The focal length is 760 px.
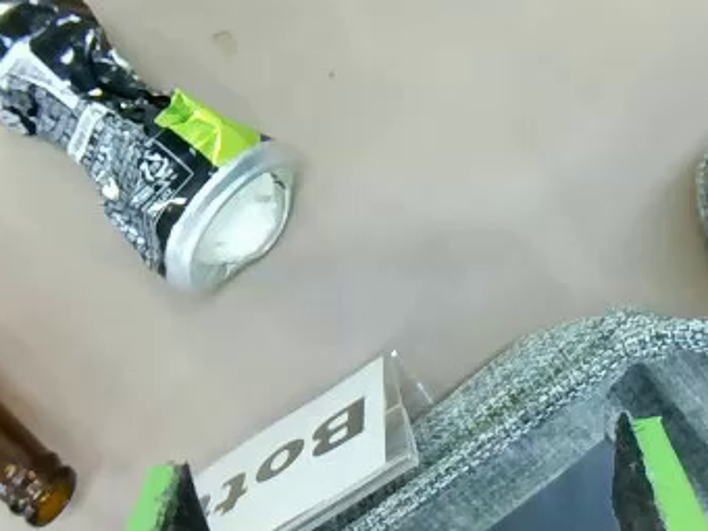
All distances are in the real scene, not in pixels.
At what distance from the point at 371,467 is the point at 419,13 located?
0.16 metres

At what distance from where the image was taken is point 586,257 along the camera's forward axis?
242mm

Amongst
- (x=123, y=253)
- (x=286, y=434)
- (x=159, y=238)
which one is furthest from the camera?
(x=123, y=253)

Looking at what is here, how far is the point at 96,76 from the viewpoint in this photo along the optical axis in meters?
0.23

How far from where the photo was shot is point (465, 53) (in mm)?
255

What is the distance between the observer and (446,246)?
0.25 meters

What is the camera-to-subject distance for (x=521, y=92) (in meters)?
0.25

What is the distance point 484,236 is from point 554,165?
34 mm

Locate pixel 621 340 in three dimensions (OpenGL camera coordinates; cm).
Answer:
(6.3, -1.8, -16.9)

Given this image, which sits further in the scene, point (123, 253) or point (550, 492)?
point (123, 253)

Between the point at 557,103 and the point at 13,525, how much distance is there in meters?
0.26

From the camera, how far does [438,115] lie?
255 mm

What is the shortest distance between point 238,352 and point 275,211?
0.174 feet

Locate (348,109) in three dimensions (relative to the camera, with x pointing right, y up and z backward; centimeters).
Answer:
(-0.2, 5.5, -26.0)

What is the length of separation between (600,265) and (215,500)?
0.14 metres

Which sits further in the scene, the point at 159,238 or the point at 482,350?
the point at 482,350

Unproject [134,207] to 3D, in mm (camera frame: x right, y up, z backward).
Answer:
(-66, 17, -218)

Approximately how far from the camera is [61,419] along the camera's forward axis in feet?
0.88

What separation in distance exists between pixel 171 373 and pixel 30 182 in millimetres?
97

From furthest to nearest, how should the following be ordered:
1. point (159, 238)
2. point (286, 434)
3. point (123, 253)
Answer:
point (123, 253)
point (286, 434)
point (159, 238)

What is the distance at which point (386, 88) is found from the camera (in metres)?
0.26

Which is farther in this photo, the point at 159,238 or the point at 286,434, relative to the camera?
the point at 286,434

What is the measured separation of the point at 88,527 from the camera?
10.36 inches
